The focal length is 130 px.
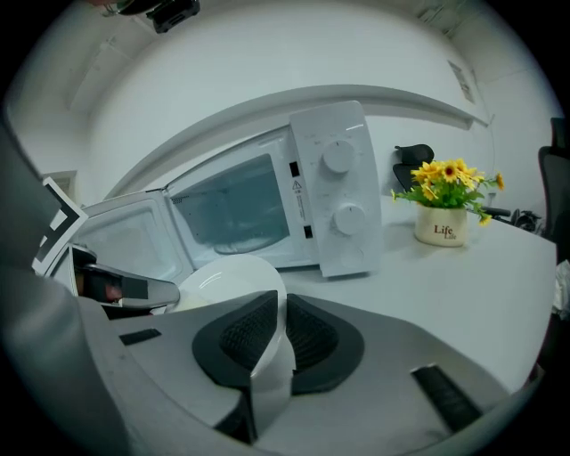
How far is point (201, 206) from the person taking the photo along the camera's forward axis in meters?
0.39

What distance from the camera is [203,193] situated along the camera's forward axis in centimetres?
39.3

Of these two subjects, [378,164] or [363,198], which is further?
[378,164]

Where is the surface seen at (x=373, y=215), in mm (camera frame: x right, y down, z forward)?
(119, -15, 157)

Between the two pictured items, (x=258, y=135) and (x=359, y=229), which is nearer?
(x=359, y=229)

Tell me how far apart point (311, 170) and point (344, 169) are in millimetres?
40

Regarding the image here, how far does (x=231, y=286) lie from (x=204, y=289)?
39 millimetres

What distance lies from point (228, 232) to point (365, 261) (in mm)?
460

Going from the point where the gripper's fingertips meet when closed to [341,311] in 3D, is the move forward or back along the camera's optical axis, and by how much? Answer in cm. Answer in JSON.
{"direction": "back", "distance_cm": 3.5}

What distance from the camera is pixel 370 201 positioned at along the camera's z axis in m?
0.15

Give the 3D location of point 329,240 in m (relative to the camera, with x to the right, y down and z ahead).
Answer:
(0.066, 0.021, 0.184)

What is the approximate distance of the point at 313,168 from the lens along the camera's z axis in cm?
15.9

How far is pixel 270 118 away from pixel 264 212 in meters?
0.69

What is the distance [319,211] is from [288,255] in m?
0.11

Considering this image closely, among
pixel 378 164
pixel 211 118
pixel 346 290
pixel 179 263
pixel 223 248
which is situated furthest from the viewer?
pixel 378 164

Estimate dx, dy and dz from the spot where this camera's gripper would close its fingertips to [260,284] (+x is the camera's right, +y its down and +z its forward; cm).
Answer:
(-1.7, 0.9, 2.8)

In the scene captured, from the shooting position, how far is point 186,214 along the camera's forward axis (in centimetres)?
32.0

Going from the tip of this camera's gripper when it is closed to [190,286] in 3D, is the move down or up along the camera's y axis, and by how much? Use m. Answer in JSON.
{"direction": "down", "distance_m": 0.025}

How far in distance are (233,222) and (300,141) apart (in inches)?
17.78

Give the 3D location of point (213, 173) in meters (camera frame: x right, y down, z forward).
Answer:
(-0.131, -0.099, 0.225)

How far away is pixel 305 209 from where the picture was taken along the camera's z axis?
21.0 centimetres

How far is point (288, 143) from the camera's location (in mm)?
183

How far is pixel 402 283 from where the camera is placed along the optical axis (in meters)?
0.15

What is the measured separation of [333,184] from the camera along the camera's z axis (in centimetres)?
15.8

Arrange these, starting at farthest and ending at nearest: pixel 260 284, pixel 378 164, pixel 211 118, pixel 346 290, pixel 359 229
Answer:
pixel 378 164 > pixel 211 118 > pixel 346 290 > pixel 359 229 > pixel 260 284

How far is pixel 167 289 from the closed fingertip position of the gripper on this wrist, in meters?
0.12
